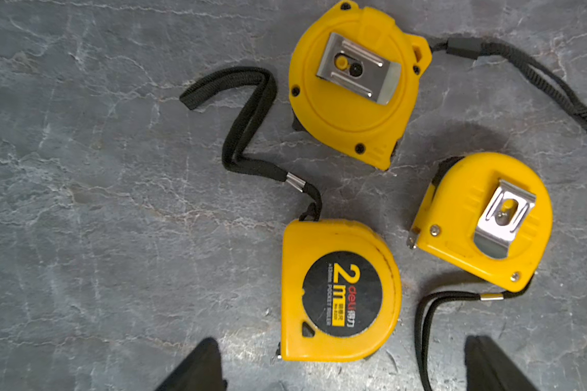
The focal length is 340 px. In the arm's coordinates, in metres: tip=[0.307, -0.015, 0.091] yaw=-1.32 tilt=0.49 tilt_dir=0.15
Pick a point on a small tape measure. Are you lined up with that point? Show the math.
Small tape measure: pixel (483, 222)
Spot straight below the gripper: (332, 291)
Offset right in the picture ≈ 0.069 m
Offset up in the picture ≈ 0.028 m
Picture right, in the arm's axes = (cos(yaw), sin(yaw)) = (cos(-1.32), sin(-1.32)) = (0.248, -0.969)
Picture up, in the arm's axes = (-sin(yaw), cos(yaw)) = (0.969, 0.248)
Move = offset right × picture right + offset up × picture up = 0.069 × (0.248, -0.969) + 0.028 × (0.969, 0.248) = (0.044, -0.060) m
Goal = tip + move = (0.307, -0.015) + (0.044, -0.060) = (0.351, -0.075) m
Length of the move = √(0.044² + (-0.060)²) = 0.074 m
Lined up (within 0.02 m)? 0.074 ≥ 0.02, so no
